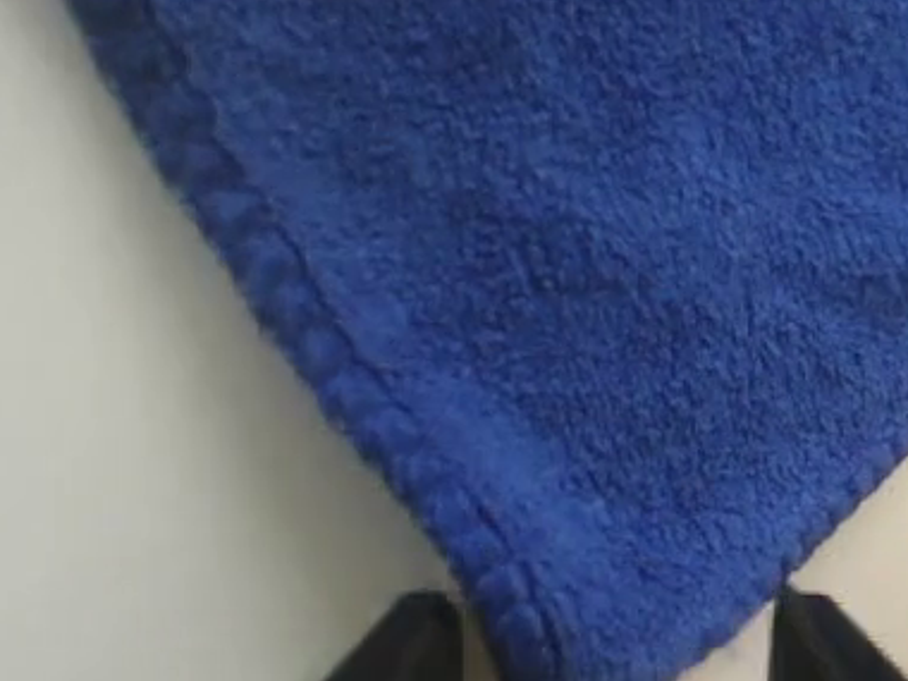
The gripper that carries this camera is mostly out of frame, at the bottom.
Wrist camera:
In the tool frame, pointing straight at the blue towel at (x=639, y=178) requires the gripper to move up.
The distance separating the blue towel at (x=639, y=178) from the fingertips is 53 mm.
